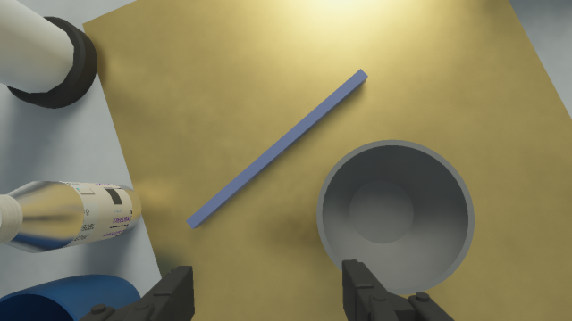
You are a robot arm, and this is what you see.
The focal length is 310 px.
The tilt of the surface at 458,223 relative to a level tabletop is 71 deg.
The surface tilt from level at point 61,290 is 89 deg.
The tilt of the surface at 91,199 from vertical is 0 deg.
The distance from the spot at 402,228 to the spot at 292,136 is 4.9 inches.
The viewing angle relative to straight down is 8 deg.
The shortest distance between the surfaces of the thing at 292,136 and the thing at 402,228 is 1.9 inches.
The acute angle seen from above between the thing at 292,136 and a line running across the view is 41 deg.
